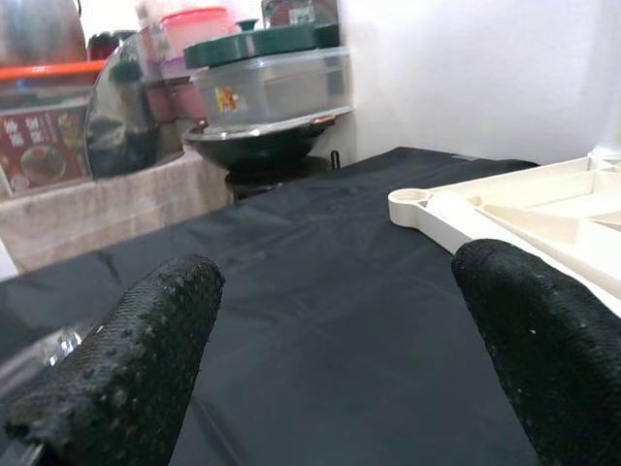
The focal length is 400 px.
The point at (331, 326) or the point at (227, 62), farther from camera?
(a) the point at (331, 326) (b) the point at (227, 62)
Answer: b
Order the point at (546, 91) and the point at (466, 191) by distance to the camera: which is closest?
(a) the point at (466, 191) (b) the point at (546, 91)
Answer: a
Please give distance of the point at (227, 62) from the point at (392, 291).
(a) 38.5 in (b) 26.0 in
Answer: b
